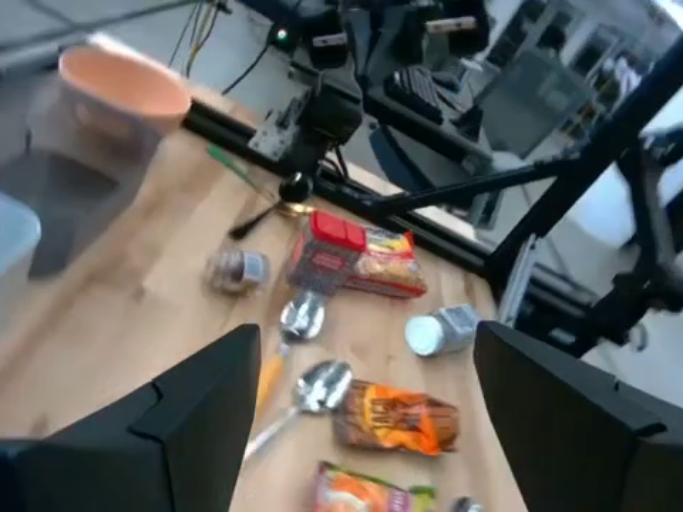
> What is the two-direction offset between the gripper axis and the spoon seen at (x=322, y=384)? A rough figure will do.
left 2 cm, down 19 cm
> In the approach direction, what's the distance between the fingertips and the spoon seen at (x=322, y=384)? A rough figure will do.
roughly 26 cm
